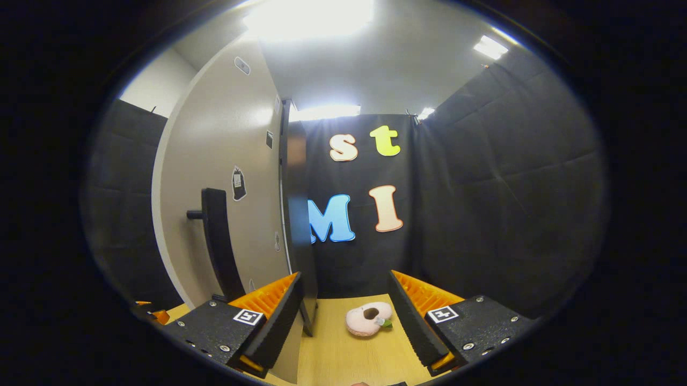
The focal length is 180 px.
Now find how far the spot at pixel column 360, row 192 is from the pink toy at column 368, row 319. roughly 71.8 cm
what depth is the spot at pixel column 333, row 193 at roughly 95.1 cm
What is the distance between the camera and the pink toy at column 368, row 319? roughly 41.8 cm
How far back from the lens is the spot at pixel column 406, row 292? roughly 10.3 cm
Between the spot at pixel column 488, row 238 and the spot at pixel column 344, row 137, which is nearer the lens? the spot at pixel column 488, row 238
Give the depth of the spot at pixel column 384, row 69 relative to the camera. roughly 153.8 cm
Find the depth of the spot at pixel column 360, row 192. roughly 95.3 cm
